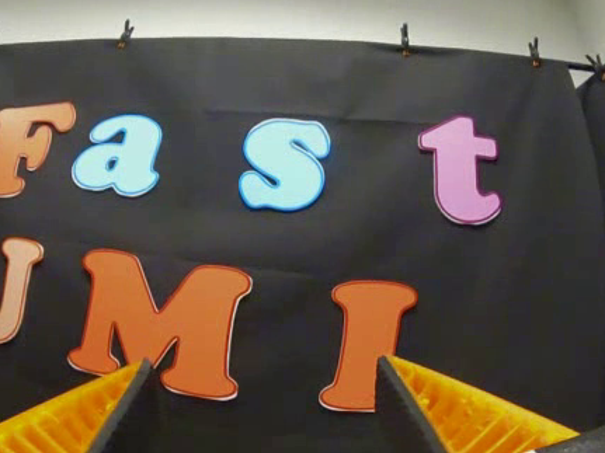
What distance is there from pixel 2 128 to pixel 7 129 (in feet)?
0.078

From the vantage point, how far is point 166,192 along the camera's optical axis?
923mm

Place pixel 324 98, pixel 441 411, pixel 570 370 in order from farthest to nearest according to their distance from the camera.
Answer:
pixel 324 98
pixel 570 370
pixel 441 411

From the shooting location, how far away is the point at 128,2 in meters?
1.864

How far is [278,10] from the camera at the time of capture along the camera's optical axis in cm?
187.4

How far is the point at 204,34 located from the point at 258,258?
4.772ft

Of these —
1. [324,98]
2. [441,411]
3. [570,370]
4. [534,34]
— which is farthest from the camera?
[534,34]

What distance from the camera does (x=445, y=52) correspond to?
1.070m

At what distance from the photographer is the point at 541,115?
3.194 feet

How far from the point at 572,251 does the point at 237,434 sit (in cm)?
80.5

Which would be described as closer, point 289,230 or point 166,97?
point 289,230

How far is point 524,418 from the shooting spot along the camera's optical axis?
102 mm

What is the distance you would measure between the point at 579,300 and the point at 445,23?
1669mm

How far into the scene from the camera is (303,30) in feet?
6.053

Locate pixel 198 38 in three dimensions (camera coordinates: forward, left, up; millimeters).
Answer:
(1103, 279, 577)

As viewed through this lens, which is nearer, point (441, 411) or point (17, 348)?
point (441, 411)

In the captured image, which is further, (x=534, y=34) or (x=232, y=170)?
(x=534, y=34)

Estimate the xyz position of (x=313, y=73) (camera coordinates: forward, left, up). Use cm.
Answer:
(103.9, -3.2, 42.0)

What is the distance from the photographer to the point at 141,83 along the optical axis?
1041 mm

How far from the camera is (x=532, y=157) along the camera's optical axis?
3.076 feet

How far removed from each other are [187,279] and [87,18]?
180.4 cm

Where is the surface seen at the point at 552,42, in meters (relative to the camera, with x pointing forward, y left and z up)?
(1.868, -1.322, 1.001)

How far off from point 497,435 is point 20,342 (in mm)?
1026
